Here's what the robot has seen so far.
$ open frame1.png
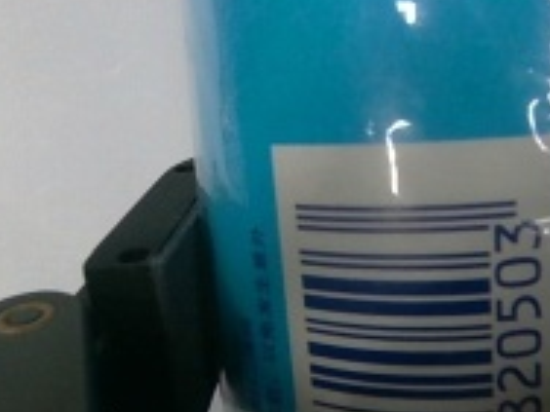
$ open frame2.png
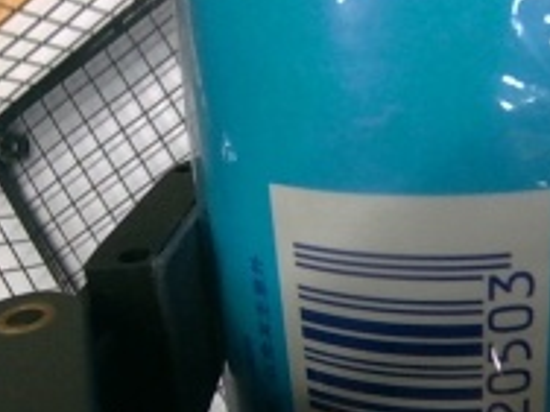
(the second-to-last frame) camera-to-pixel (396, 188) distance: 6.4 centimeters
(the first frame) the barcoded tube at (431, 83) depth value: 6.1 centimeters
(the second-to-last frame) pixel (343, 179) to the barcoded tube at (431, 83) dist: 1.3 centimeters
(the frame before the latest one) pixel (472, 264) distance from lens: 6.4 centimeters
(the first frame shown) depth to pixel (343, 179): 6.6 centimeters
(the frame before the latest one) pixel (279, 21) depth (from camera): 6.6 centimeters
